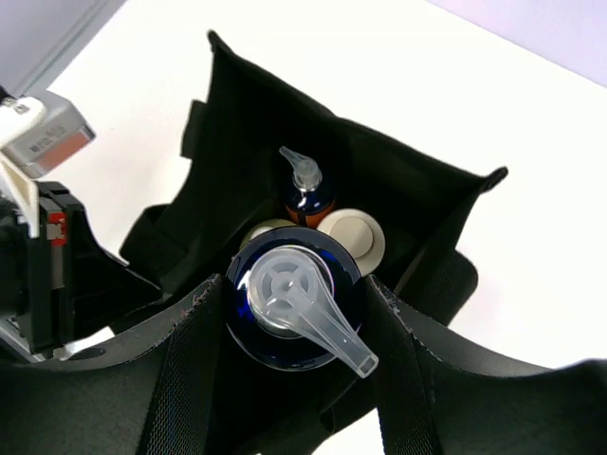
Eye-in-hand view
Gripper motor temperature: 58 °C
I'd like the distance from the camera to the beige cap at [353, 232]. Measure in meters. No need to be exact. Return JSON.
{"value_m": 0.34}
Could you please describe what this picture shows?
A gripper with dark ribbed fingers is at a pump-topped bottle over a black container holding another bottle and round pale-lidded items, on a white surface with another device at the left.
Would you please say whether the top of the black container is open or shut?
It is open.
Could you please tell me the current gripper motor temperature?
The gripper motor temperature is 58 °C.
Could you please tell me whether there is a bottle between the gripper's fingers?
Yes, there is a bottle between the gripper's fingers.
